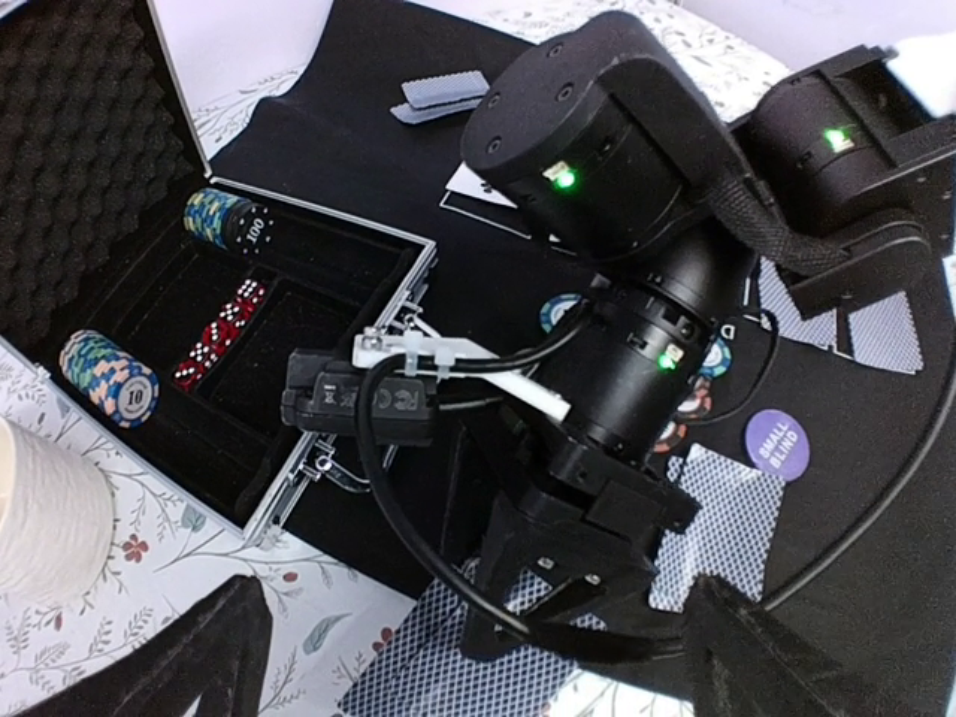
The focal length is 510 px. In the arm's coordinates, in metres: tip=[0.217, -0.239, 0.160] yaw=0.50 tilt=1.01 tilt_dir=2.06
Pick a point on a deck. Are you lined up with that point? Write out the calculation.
Deck: pixel (435, 657)
Spot straight below the gripper: (469, 627)
Offset right in the picture ≈ -0.016 m
Offset up in the picture ≈ -0.016 m
Picture right, in the arm's axes = (cos(yaw), sin(yaw)) = (cos(0.50), sin(0.50)) = (0.878, 0.479)
Picture up, in the arm's axes = (-sin(yaw), cos(yaw)) = (-0.479, 0.878)
Move = offset right × picture right + offset up × picture up = -0.016 × (0.878, 0.479) + (-0.016) × (-0.479, 0.878) = (-0.006, -0.022) m
Goal = tip + move = (0.217, -0.239) + (-0.006, -0.022) = (0.211, -0.261) m
Distance to move = √((-0.006)² + (-0.022)²) = 0.023 m
Lined up (within 0.02 m)? 0.023 ≥ 0.02, so no
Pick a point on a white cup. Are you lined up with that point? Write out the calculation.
White cup: pixel (45, 516)
Spot straight below the gripper: (469, 627)
Offset right in the picture ≈ -0.217 m
Offset up in the picture ≈ 0.022 m
Picture right, in the arm's axes = (cos(yaw), sin(yaw)) = (cos(0.50), sin(0.50)) = (0.878, 0.479)
Picture up, in the arm's axes = (-sin(yaw), cos(yaw)) = (-0.479, 0.878)
Move = offset right × picture right + offset up × picture up = -0.217 × (0.878, 0.479) + 0.022 × (-0.479, 0.878) = (-0.201, -0.085) m
Goal = tip + move = (0.217, -0.239) + (-0.201, -0.085) = (0.016, -0.324) m
Distance to move = √((-0.201)² + (-0.085)²) = 0.218 m
Lined up (within 0.02 m)? 0.218 ≥ 0.02, so no
